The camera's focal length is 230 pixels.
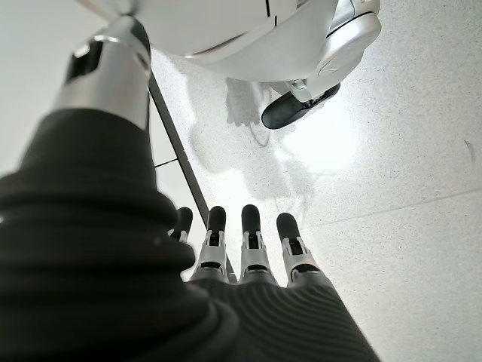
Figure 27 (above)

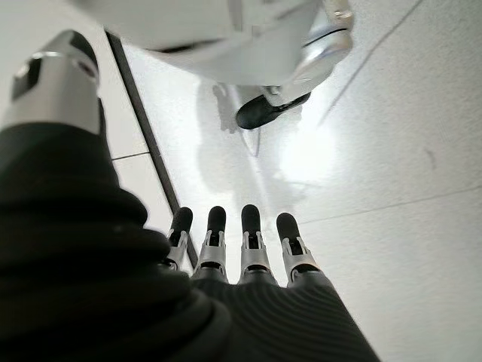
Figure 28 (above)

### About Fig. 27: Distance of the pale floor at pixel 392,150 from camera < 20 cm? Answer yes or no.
no

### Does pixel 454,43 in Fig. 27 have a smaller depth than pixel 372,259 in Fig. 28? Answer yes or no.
yes

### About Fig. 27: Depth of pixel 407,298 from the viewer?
58.5 cm

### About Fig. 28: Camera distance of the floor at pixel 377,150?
53.6 cm

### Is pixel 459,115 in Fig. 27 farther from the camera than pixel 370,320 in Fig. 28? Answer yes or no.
no

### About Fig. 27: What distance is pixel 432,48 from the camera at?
47.4 cm

